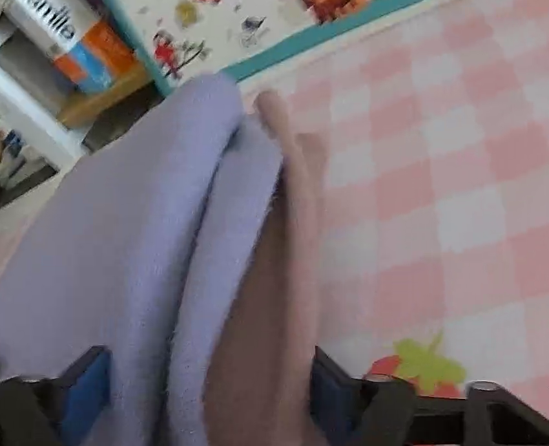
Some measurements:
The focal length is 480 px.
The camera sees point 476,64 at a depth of 0.222 m.
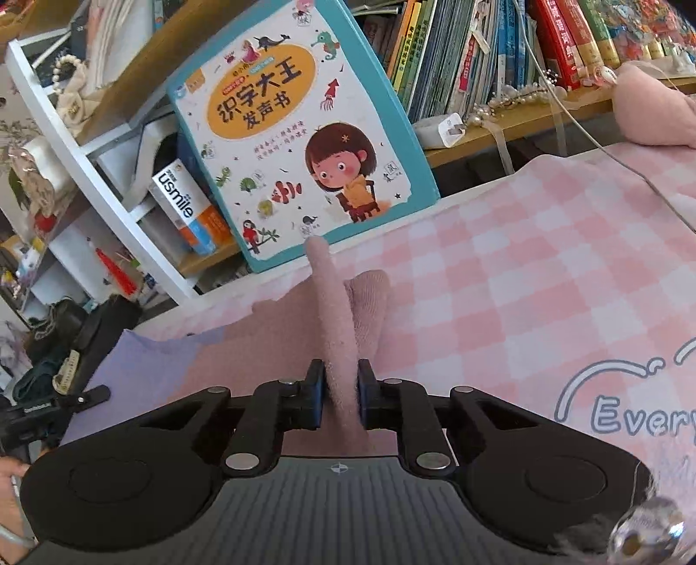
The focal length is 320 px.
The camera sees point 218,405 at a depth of 0.078 m.
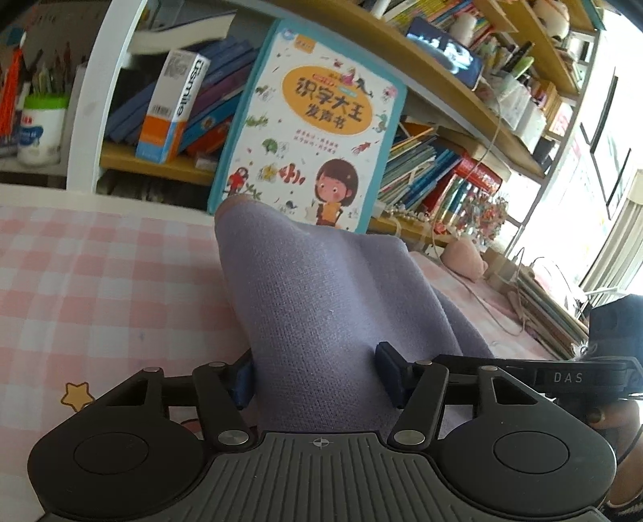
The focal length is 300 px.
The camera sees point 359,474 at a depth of 0.050 m.
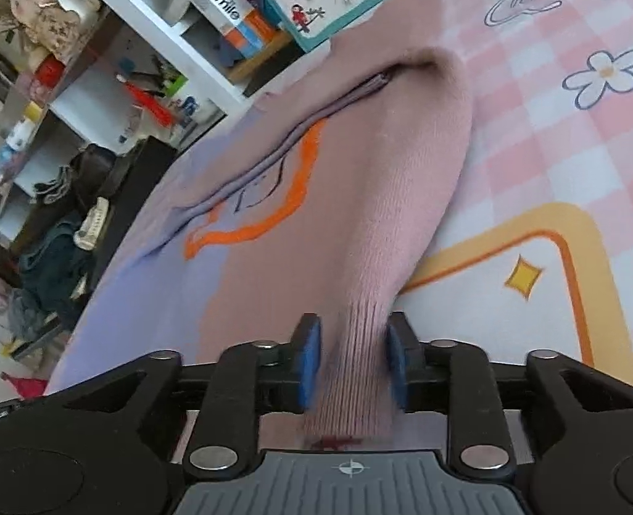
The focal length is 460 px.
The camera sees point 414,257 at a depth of 0.163 m.
